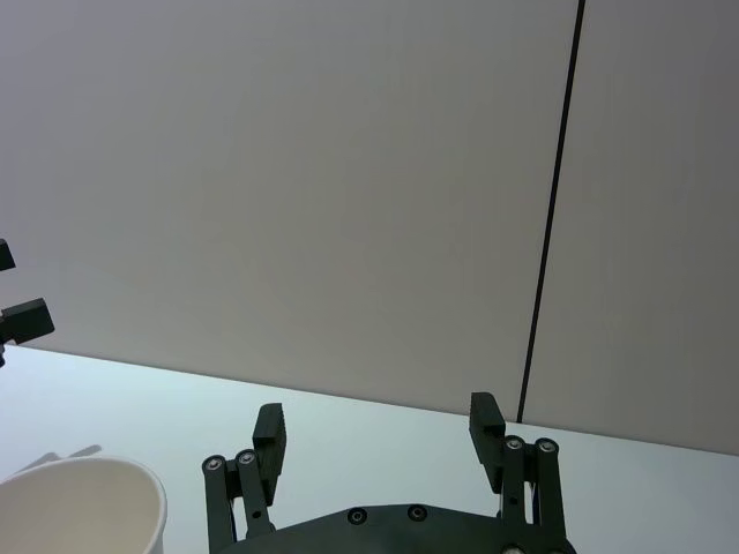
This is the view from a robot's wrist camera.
**Question:** Is it the case that the spot at pixel (685, 148) lies farther from the camera than the spot at pixel (154, 263)? Answer yes or no.
**Answer:** No.

**Question:** Is it the case that the spot at pixel (695, 386) lies farther from the camera than the spot at pixel (64, 107)? Answer yes or no.
**Answer:** No.

**Question:** Give me the depth of the spot at pixel (327, 176). I need it in cm.
**Answer:** 38.7 cm.

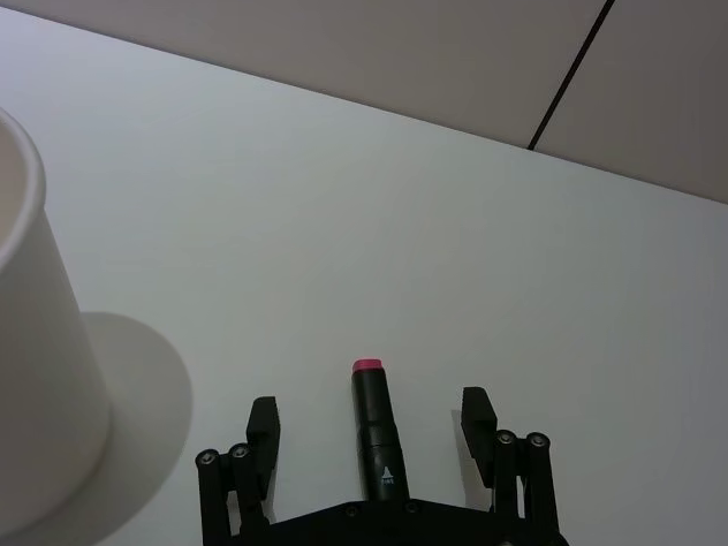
**Question:** Is it the case that the spot at pixel (295, 327) lies farther from the camera than the spot at pixel (493, 16)? Answer yes or no.
**Answer:** No.

**Question:** Is it the case that the spot at pixel (617, 283) lies farther from the camera than the spot at pixel (213, 65)? Answer yes or no.
**Answer:** No.

**Question:** Give me the depth of the spot at pixel (616, 472). I need it in cm.
**Answer:** 20.7 cm.

